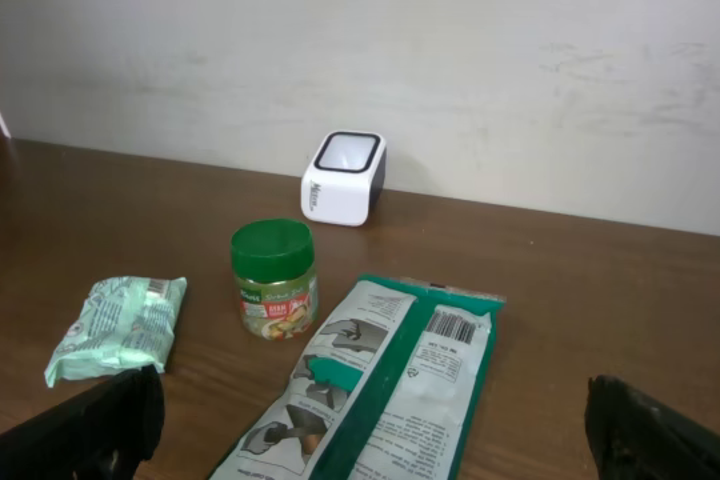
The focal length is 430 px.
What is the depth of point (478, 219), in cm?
57.2
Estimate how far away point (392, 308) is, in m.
0.371
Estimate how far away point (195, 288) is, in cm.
43.4
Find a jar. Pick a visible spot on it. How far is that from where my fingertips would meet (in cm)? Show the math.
Where the fingertips would meet: pixel (363, 397), depth ≈ 9.5 cm
Jar: pixel (271, 244), depth ≈ 33.8 cm
Ahead = object depth - fingertip depth = 33.8 - 9.5 = 24.3 cm
Right of the fingertips ≈ -7.2 cm
Down from the fingertips ≈ -3.0 cm
Straight-line distance = √(ahead² + right² + down²) = √(24.3² + (-7.2)² + (-3.0)²) = 25.5 cm
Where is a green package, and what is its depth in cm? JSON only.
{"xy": [366, 420], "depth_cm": 27.6}
